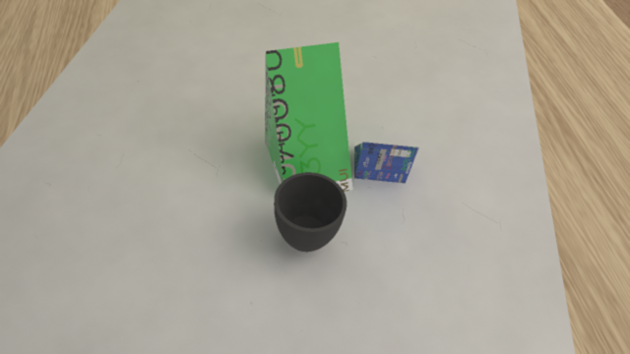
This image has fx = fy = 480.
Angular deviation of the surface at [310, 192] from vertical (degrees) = 9
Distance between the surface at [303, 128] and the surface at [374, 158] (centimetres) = 6
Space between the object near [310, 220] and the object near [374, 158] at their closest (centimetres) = 4
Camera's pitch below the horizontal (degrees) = 51
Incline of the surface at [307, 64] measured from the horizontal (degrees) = 53
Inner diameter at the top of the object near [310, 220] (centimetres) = 4
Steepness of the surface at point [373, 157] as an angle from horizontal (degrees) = 90
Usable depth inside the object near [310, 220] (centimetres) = 4
